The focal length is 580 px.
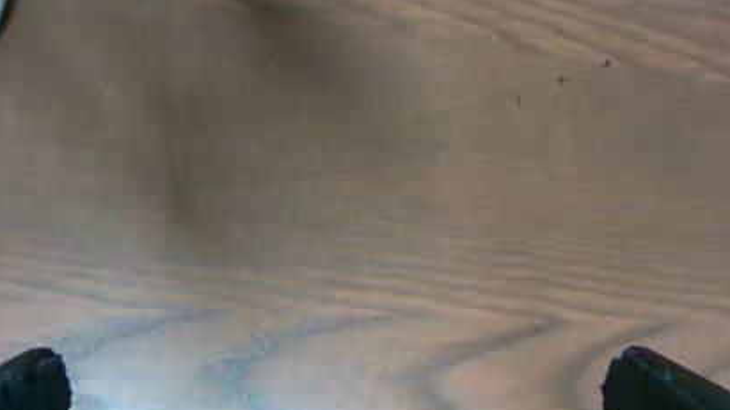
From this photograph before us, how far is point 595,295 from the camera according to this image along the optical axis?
38.5 cm

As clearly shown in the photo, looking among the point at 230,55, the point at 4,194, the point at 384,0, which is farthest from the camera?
the point at 384,0

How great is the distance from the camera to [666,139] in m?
0.42

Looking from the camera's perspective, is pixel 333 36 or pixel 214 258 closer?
pixel 214 258

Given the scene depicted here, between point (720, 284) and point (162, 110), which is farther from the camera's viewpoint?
point (720, 284)

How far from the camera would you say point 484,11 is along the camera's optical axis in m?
0.39

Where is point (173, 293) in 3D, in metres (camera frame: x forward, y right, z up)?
(0.312, -0.104, -0.048)

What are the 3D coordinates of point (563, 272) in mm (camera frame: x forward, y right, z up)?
(381, 128, -43)

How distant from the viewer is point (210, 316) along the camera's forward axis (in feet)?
1.04

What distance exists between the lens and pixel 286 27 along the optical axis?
34.9 centimetres

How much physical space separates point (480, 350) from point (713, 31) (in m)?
0.31

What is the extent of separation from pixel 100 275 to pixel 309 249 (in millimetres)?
114

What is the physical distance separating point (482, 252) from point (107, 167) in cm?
22.7

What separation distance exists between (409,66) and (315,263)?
0.14 metres

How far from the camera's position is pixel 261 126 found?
33.7cm

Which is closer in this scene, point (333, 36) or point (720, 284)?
point (333, 36)

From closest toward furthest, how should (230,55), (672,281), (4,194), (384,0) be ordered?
(4,194), (230,55), (384,0), (672,281)

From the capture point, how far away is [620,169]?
404 mm

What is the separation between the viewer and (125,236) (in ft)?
1.01

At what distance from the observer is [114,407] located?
0.30 m

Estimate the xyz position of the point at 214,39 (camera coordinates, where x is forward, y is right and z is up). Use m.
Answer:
(0.336, -0.090, 0.099)

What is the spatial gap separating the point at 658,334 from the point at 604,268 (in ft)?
0.19

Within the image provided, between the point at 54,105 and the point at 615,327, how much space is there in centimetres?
36.8
